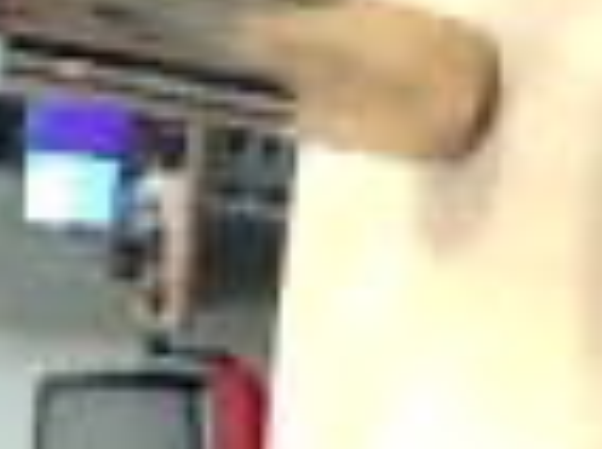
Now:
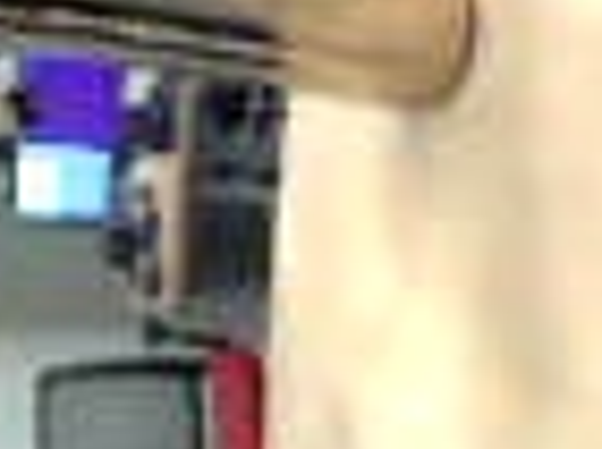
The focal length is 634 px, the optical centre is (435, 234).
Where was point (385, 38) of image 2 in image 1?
[401, 96]
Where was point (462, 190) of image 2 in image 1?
[474, 247]
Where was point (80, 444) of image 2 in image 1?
out of view
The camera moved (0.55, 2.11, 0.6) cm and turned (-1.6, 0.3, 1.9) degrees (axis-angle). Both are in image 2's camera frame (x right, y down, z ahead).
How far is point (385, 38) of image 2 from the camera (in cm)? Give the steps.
Match in image 1: (401, 96)
Lens distortion: small
With the camera's turn undone = (401, 96) rotated by (1.6, -0.3, -1.9) degrees = (393, 79)
Disparity in y = 79 - 38 = 41 px
Pixels from centre = 79 - 234 = -155 px
Depth = (focal length * move down - pixels from centre * move ahead) / disparity = (634 * 2.11 - (-155) * 0.6) / 41 = (1337.74 - (-93)) / 41 = 1430.74 / 41 = 34.9 cm
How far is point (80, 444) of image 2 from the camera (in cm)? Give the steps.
Match in image 1: out of view, so can't triangulate
Depth ~ 169.7 cm
